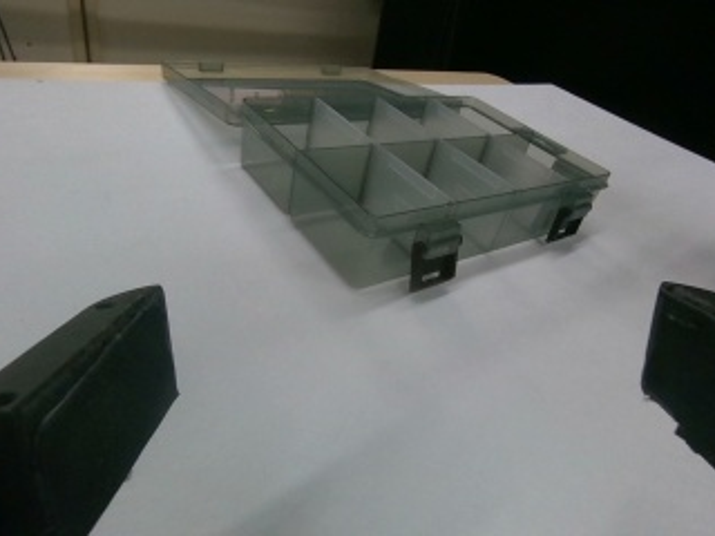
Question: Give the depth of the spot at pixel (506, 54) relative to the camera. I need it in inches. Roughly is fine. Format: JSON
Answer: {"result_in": 50}

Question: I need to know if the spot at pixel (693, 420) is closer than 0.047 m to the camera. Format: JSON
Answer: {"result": false}

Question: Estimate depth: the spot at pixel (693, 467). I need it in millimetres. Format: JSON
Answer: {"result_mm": 183}

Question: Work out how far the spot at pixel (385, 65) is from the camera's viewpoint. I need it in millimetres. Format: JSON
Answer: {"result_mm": 1508}

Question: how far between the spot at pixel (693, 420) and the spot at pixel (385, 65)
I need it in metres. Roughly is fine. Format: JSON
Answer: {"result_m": 1.58}

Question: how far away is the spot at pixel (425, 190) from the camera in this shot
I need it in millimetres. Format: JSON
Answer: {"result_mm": 233}

